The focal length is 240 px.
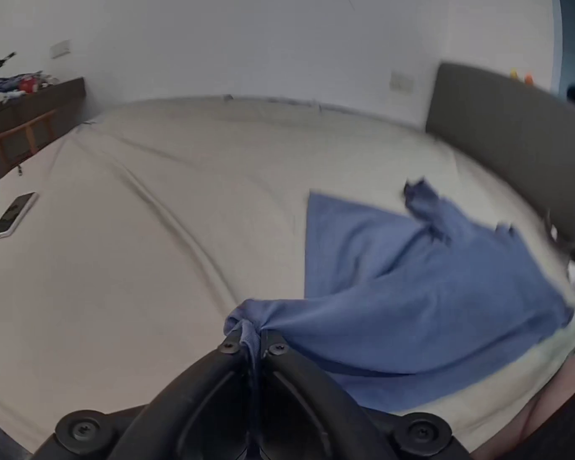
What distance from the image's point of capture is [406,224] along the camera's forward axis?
15.37 inches

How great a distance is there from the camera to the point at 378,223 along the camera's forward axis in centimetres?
37.5

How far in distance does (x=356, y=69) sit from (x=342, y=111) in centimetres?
30.2

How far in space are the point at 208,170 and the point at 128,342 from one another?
0.36 meters

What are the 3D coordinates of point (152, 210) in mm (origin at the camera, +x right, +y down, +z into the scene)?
(-211, -30, 334)

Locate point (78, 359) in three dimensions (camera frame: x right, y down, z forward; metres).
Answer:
(-0.201, 0.132, 0.150)

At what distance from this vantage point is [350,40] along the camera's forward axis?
1039 millimetres

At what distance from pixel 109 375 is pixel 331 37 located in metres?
1.54

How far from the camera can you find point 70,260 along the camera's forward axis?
0.23m

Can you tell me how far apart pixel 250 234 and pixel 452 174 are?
76.3 centimetres

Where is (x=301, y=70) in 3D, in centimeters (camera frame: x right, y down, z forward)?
(10.4, -88.1, 114.2)

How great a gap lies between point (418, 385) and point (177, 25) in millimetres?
1590

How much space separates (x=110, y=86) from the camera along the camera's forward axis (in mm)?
1000

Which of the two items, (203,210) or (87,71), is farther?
(87,71)

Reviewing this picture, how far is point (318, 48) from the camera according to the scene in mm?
1065

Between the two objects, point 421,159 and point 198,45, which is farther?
point 198,45

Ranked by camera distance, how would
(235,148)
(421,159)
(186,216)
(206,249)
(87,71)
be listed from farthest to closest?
1. (87,71)
2. (421,159)
3. (235,148)
4. (186,216)
5. (206,249)

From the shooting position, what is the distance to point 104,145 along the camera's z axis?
534 mm

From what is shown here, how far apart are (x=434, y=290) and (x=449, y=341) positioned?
0.238 ft

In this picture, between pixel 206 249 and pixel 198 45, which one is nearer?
pixel 206 249

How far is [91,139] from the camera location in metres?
0.58

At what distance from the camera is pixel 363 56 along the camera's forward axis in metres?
1.10

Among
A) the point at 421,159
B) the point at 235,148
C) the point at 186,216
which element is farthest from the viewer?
the point at 421,159
